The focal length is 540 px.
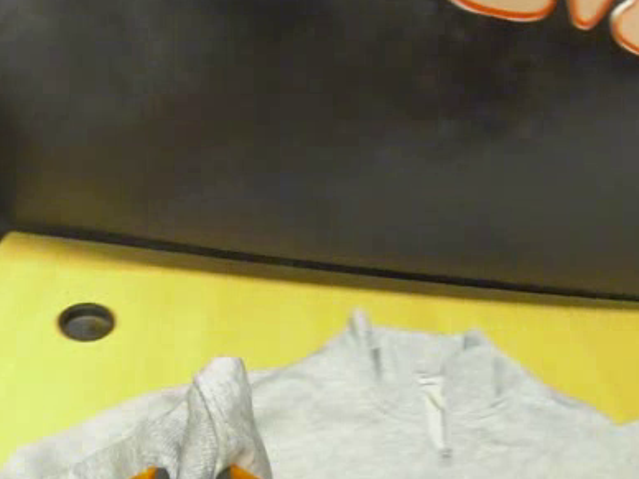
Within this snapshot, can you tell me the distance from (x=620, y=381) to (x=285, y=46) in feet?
1.581

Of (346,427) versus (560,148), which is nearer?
(346,427)

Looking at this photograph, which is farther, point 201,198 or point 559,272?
point 559,272

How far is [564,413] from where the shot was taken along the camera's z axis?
1.276ft

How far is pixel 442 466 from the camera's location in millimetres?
335

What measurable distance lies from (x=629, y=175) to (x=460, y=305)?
0.809ft

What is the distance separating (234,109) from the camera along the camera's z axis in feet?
1.352

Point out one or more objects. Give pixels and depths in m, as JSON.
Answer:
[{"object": "sleeve", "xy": [214, 420], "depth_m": 0.154}]

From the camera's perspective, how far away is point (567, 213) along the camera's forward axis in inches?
20.37

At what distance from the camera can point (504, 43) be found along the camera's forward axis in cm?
39.7

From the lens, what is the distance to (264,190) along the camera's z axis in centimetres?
47.3

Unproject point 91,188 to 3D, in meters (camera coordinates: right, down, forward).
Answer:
(-0.207, -0.054, 0.447)

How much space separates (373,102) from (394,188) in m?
0.100

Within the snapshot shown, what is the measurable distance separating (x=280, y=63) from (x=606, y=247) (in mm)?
422

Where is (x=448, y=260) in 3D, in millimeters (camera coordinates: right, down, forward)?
(138, 25, 549)

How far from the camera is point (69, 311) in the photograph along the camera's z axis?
0.413 meters

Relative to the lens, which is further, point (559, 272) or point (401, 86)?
point (559, 272)

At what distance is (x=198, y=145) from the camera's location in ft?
1.415
